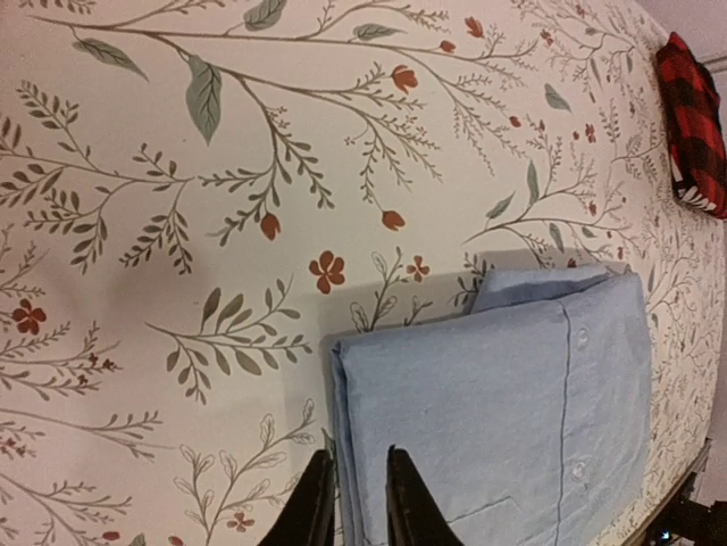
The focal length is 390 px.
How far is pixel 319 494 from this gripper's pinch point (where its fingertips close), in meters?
0.026

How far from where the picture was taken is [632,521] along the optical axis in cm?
33.7

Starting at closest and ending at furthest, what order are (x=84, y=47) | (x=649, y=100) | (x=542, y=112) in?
1. (x=84, y=47)
2. (x=542, y=112)
3. (x=649, y=100)

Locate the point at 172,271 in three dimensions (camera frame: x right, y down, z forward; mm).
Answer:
(-72, 1, 137)

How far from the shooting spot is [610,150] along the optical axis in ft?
0.869

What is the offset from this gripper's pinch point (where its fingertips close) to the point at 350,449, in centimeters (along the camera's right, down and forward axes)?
(-0.4, 2.1, 5.1)

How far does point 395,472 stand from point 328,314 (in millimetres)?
93

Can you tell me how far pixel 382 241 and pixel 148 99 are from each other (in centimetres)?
11.9

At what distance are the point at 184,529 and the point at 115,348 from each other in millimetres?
89

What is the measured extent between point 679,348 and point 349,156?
456mm

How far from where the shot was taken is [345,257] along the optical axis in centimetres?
16.8

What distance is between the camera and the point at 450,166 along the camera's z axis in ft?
0.629

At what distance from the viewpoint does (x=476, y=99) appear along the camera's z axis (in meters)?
0.200

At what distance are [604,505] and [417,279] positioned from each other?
0.783 ft

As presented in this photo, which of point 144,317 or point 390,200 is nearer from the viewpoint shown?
point 144,317

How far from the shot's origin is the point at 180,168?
13.8 centimetres

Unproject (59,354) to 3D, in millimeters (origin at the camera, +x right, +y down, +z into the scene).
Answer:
(-117, 34, 117)

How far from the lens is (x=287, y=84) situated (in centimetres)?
15.5

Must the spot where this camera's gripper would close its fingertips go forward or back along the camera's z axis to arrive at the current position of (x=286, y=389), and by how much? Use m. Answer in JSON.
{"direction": "forward", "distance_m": 0.063}

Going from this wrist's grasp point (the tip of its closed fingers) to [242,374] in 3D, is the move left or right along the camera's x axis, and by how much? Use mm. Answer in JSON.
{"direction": "left", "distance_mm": 48}

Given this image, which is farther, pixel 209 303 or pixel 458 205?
pixel 458 205

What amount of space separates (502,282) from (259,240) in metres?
0.122

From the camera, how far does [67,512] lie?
11.3 cm

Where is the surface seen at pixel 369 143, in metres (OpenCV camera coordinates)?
(0.005, -0.057, 0.172)

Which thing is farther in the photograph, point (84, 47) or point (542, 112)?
point (542, 112)

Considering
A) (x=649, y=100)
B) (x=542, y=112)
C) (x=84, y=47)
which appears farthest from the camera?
(x=649, y=100)

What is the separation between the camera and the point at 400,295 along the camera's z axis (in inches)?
7.07
